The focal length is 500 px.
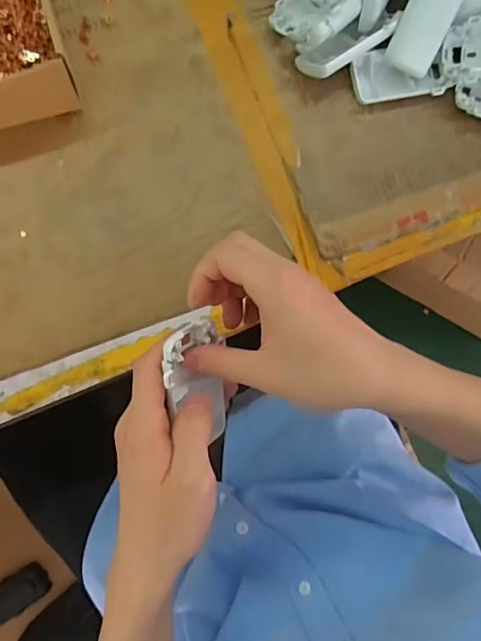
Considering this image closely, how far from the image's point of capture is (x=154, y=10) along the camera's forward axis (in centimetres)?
43.3

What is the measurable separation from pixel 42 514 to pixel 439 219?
514mm

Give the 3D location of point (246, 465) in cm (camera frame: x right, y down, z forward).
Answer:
(0.6, 14.9, 50.9)

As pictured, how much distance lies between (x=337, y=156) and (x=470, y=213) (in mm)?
131

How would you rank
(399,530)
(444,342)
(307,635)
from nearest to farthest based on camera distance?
(307,635) < (399,530) < (444,342)

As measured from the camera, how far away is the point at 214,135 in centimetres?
42.6

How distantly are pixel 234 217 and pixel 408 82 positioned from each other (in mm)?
197

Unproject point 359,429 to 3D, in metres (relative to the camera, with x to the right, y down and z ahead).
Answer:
(0.121, 0.111, 0.504)

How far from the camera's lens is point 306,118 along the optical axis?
1.433ft

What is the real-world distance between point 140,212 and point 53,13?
0.188 metres

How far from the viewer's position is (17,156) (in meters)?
0.416

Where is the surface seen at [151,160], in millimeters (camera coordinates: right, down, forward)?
(-76, -138, 425)

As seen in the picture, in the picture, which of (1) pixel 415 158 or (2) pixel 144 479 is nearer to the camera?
(2) pixel 144 479

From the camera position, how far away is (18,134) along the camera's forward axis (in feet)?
1.368

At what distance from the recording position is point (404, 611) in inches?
13.36

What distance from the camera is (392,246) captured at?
0.436 m

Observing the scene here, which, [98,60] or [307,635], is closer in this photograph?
[307,635]

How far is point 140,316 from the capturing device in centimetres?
41.5

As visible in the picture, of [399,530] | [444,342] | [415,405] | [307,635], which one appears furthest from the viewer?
[444,342]

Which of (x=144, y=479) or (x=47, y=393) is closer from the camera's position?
(x=144, y=479)

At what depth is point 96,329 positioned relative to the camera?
411mm

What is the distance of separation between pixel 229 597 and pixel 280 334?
10.77 inches

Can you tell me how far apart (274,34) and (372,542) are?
0.449 m
